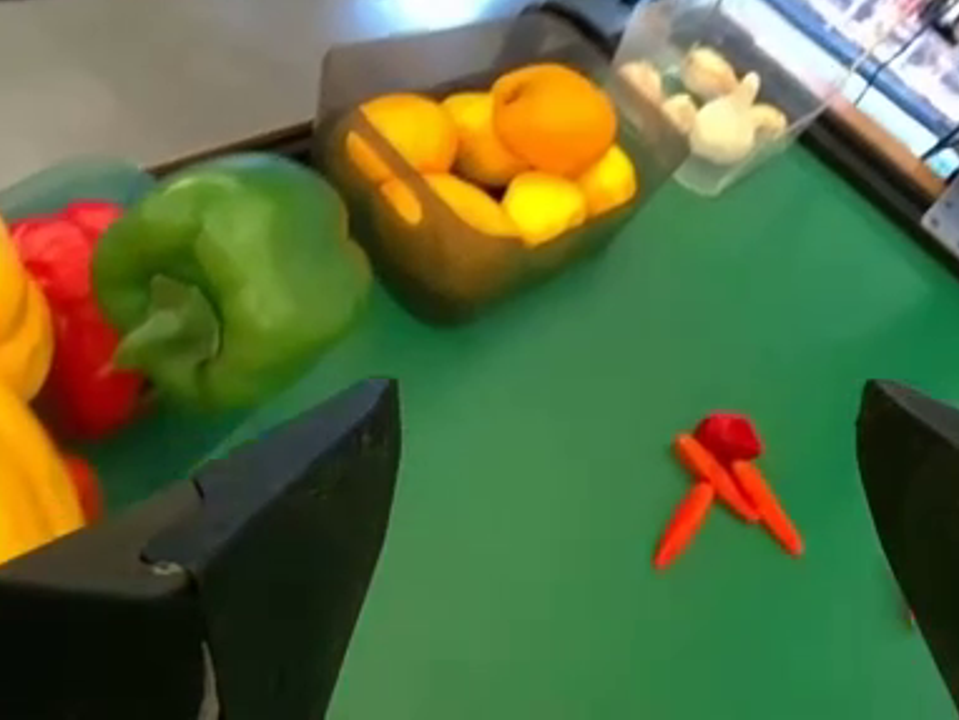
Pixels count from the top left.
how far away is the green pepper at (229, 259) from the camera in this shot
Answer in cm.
23.2 centimeters
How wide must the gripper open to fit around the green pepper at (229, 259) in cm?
8.3 centimeters
